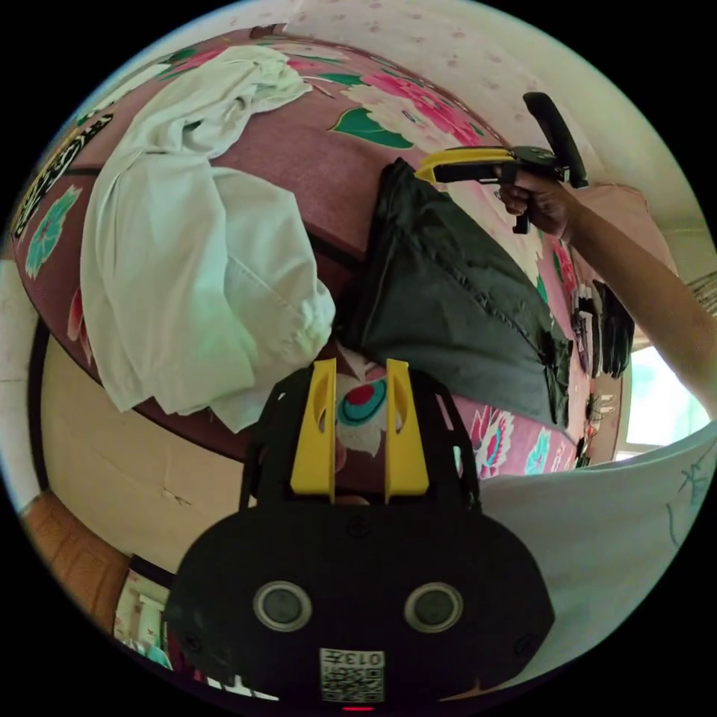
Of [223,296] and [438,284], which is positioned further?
[438,284]

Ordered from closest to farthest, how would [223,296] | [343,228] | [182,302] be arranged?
[182,302] < [223,296] < [343,228]

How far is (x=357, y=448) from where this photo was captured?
0.689ft

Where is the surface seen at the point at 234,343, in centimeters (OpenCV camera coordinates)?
(-9.5, -1.6, 14.3)

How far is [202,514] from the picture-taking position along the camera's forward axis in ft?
0.456

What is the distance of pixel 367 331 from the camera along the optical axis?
8.11 inches

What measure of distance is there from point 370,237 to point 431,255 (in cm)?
8.6

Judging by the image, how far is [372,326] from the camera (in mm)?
208

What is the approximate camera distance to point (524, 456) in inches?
15.15

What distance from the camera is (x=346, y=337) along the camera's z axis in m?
0.201

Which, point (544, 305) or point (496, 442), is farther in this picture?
point (544, 305)

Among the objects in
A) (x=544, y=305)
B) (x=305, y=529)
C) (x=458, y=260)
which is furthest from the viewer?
(x=544, y=305)

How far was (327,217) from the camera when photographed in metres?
0.201

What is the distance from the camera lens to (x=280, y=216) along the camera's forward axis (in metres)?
0.152

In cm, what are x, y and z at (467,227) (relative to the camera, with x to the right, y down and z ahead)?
(18.9, -24.4, 30.0)

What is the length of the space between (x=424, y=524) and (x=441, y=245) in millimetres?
317

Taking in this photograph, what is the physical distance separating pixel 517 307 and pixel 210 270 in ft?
1.604

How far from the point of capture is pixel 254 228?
0.142m

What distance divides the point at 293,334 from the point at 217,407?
0.280 ft

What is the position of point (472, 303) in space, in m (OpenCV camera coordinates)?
(0.165, -0.091, 0.279)

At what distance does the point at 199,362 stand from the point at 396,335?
0.184 metres

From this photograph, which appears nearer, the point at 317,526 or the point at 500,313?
the point at 317,526

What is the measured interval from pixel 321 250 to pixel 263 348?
11.7 cm
